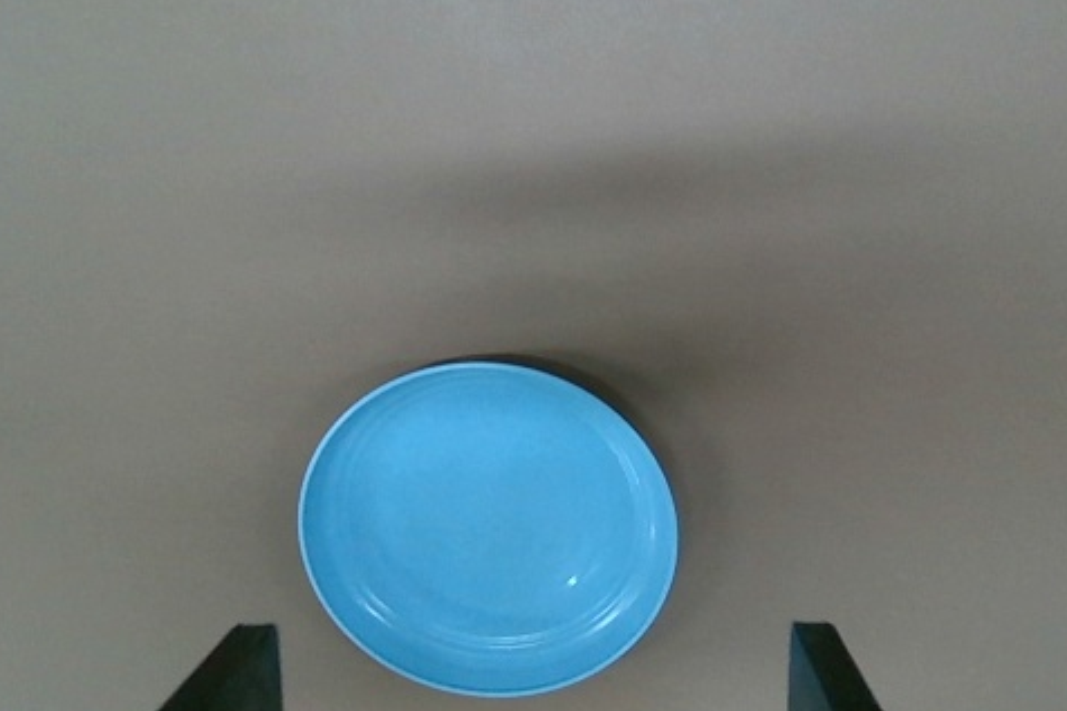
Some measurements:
Prompt: Looking at the blue plate, how wide is it, in mm? No need to be exact. Leave out the unit.
Response: 196

Prompt: Distance of the blue plate from the lens, in mm? No need to be exact. Leave out the unit.
Response: 468

